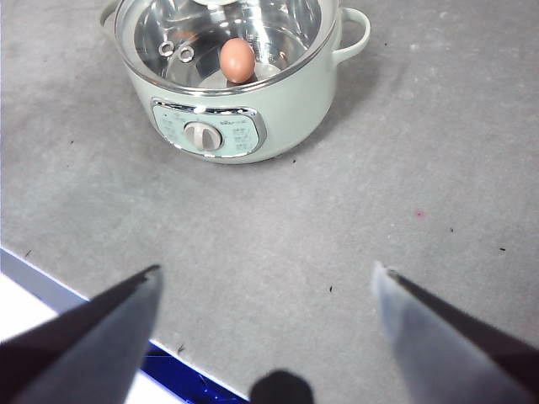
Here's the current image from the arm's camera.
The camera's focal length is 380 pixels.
### In which direction, right or left, would the lid travel across the frame if it were taken away from the middle?
Left.

### Suppose I mirror this picture across its vertical axis. Would the lid then appear on the right or left?
Right.

### If y grows downward from the top of the photo, does the knob have a bigger y than the egg located at (237,58)?
Yes.

